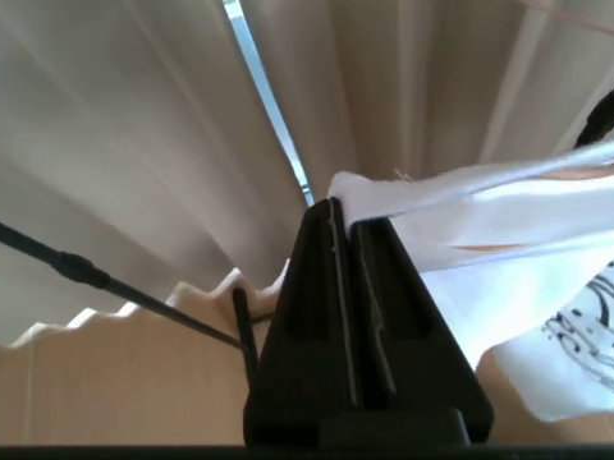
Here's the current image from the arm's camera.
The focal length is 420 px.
depth at pixel 197,97: 0.622 meters
distant one of pixel 227,413, pixel 106,49: pixel 227,413
nearest pick (pixel 225,308, pixel 476,68): pixel 476,68
lens-to-pixel 95,63 distance: 0.525 meters
